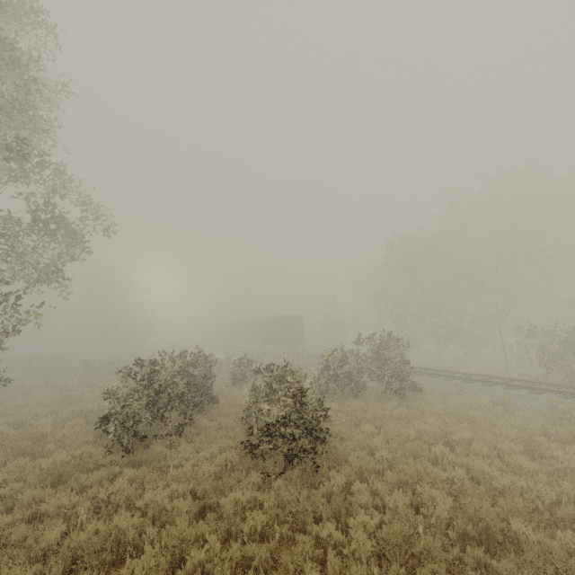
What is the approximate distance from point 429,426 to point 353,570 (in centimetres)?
739

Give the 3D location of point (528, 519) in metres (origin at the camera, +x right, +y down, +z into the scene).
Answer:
(4.36, 4.19, 5.19)

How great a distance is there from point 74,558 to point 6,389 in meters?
23.0

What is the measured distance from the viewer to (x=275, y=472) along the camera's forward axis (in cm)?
774

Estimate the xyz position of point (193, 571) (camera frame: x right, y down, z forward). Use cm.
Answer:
(-149, 452, 457)

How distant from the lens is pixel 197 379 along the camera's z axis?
13859 millimetres

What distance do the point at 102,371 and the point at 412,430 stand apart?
92.4 feet

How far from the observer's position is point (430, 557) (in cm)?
447

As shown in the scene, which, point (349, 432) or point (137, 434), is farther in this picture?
point (349, 432)

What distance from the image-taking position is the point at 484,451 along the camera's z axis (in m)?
7.68

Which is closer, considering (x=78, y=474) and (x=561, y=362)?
(x=78, y=474)

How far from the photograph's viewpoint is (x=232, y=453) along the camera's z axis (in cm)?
796

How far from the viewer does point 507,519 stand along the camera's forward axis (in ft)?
17.4

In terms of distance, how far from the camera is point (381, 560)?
4910mm

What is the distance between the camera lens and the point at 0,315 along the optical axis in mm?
8852

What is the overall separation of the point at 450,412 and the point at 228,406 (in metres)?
9.49

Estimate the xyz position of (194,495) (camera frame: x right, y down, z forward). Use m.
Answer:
(-2.22, 4.97, 6.87)

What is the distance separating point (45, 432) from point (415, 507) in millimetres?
12661

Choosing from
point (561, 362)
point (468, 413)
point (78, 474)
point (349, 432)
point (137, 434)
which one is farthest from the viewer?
point (561, 362)

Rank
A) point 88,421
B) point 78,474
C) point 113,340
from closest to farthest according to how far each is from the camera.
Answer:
point 78,474 < point 88,421 < point 113,340

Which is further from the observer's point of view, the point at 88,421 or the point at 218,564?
the point at 88,421

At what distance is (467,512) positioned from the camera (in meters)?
5.21
